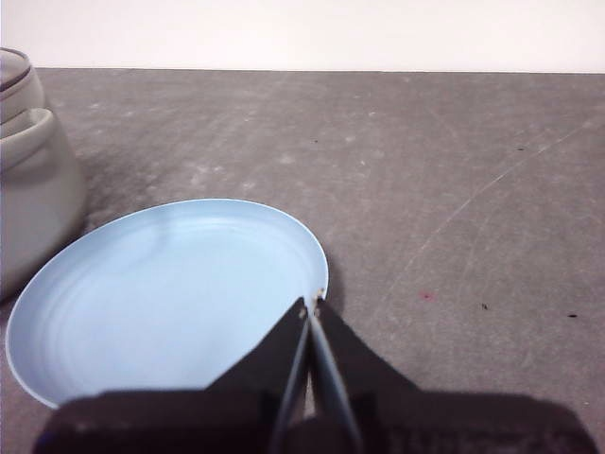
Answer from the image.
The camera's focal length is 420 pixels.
1. Is the blue plate @ <156, 302> still farther away than 10 in along the line the tool tip is pointing?
no
2. What is the vertical displacement of the lid @ <15, 61> from the gripper axis in the end effector's frame in inches?
2.8 in up
3. How far to the left or right of where the gripper is pointing is the lid @ <15, 61> in inches?
9.0 in to the left
